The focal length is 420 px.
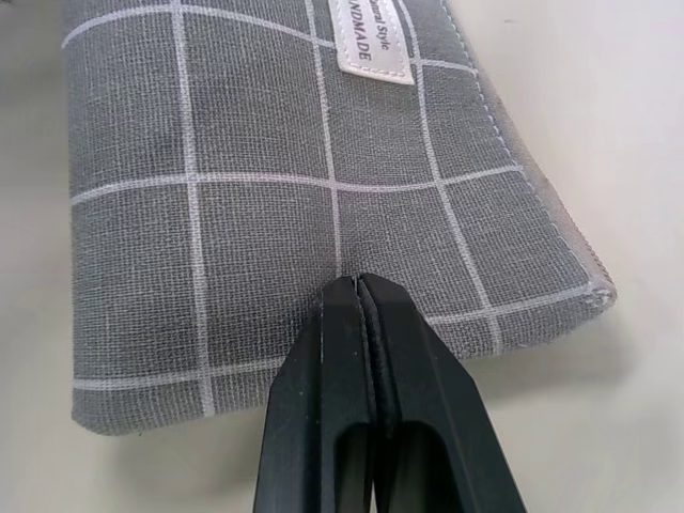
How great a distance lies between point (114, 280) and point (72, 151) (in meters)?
0.033

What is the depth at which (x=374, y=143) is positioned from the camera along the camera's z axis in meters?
0.114

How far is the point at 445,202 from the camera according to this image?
11.3cm

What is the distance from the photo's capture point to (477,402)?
61mm

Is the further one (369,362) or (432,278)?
(432,278)

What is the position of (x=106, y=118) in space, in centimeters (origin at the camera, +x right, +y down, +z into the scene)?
(-4.9, -3.0, 8.9)

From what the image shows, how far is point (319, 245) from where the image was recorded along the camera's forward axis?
97mm

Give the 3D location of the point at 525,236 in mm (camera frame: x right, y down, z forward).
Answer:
(48, -5, 107)

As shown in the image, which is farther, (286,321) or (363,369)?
(286,321)

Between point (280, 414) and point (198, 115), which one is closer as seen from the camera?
point (280, 414)

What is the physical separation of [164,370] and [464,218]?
80 mm

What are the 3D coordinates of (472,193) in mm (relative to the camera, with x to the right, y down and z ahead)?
(37, -17, 114)

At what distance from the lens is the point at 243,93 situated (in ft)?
0.314

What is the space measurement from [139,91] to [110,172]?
0.019 meters

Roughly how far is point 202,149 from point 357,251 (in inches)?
1.64

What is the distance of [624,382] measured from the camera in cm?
10.7

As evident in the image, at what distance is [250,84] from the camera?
0.318ft

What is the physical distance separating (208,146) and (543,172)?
4.00 inches

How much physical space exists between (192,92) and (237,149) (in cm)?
1.5

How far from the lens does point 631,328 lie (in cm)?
11.1

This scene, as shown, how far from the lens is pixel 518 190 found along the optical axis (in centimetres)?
11.3
